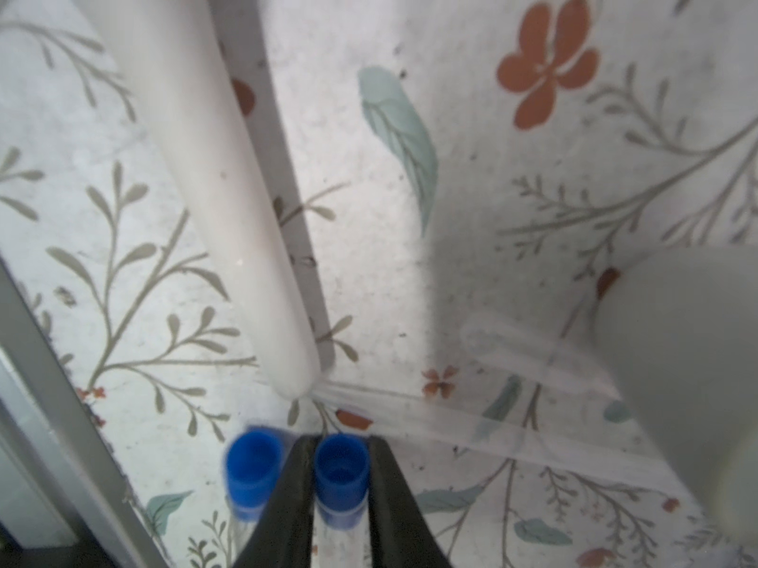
If the camera moved only as far as the white pestle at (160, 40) is away, would it still fall short of the blue cap at (255, 456)?
1: yes 2: no
Answer: 1
Suppose the white pestle and the blue cap at (255, 456) traded spots. Would the white pestle then be nearer the camera than the blue cap at (255, 456)?
1: yes 2: no
Answer: 2
Pushing the blue cap at (255, 456) from its right side in the image, would it travel toward the middle or the edge of the photo?
1: the edge 2: the middle
Answer: 1
In a left-to-right mirrored copy of this picture, which half holds the white pestle: left or right?
1: right 2: left
Answer: 1
